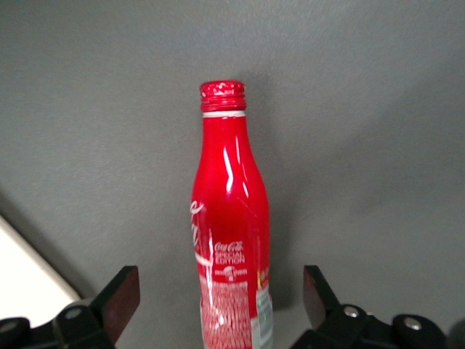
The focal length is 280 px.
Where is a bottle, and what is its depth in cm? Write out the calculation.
Position in the image: (231, 218)
Endpoints: (191, 216), (269, 213)
Apparent size = sqrt((269 - 191)^2 + (216 - 213)^2) = 78 px
Real size: about 4.6 cm
Distance = focal length * real size / apparent size = 280 * 4.6 / 78 = 16.5 cm
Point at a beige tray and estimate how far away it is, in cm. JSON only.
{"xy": [21, 269], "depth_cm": 21.1}
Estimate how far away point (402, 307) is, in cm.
21.6
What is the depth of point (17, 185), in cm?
20.3
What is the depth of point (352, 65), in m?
0.18
